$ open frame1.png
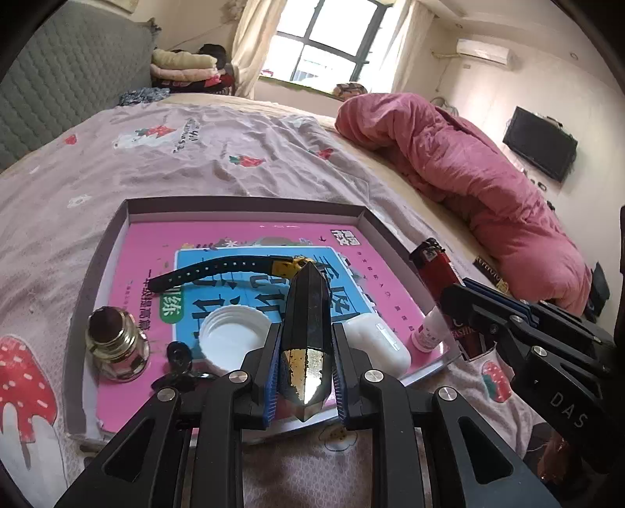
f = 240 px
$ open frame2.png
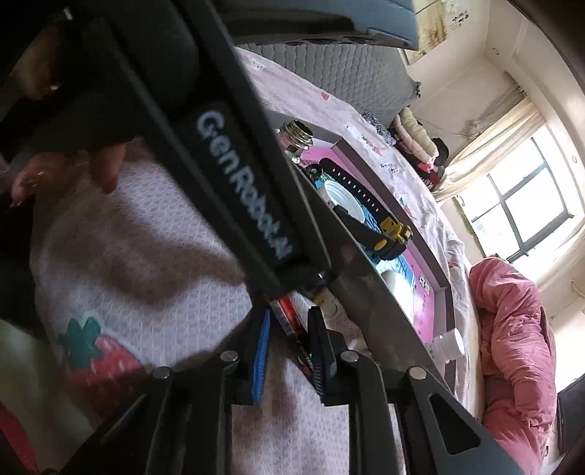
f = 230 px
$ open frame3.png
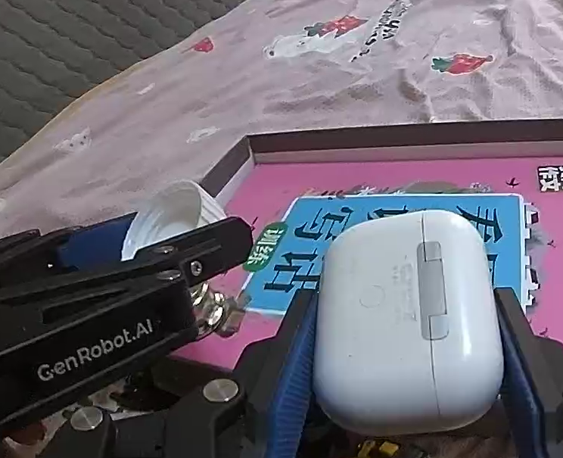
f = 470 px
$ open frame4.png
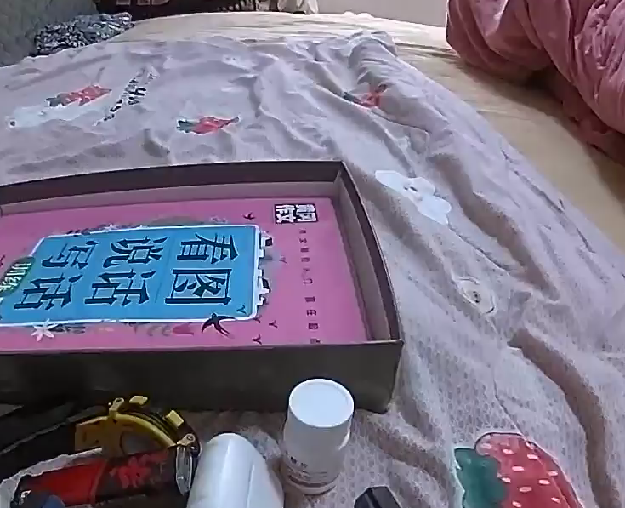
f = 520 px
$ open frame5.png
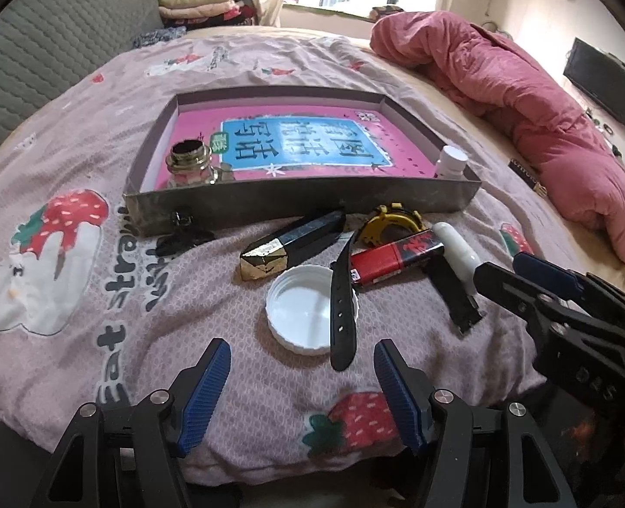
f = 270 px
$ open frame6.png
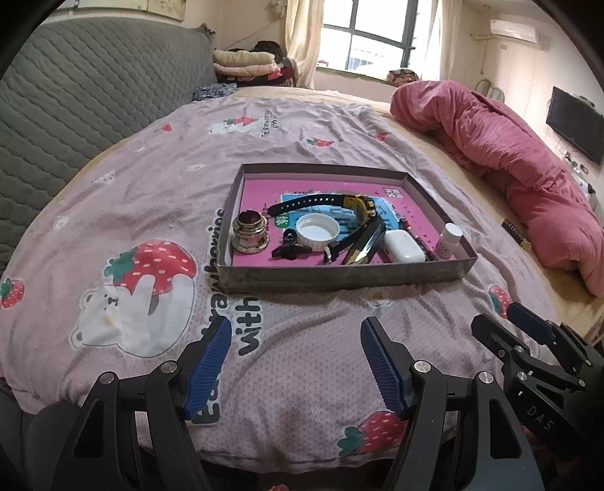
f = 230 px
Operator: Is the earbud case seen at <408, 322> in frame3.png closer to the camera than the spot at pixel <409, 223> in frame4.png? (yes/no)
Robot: Yes
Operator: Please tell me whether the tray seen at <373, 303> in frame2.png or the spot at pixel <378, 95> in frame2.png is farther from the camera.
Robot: spot at pixel <378, 95> in frame2.png
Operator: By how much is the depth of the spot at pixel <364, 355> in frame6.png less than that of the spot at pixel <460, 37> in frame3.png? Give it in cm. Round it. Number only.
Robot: 35
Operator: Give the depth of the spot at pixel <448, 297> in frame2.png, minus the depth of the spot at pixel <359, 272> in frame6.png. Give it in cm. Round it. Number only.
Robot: 6
